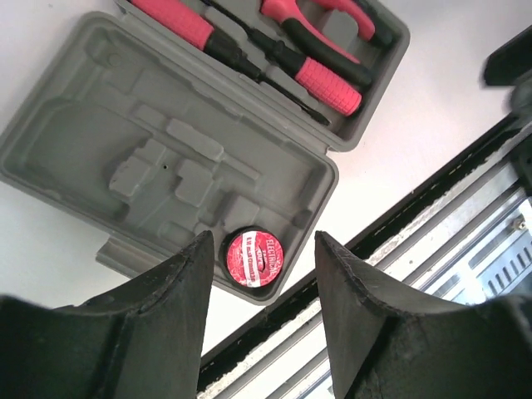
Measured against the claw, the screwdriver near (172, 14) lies left.
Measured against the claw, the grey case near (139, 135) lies left.
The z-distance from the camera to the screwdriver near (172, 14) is 21.4 centimetres.
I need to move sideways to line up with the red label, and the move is 0.7 centimetres left.
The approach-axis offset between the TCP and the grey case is 9.9 centimetres.
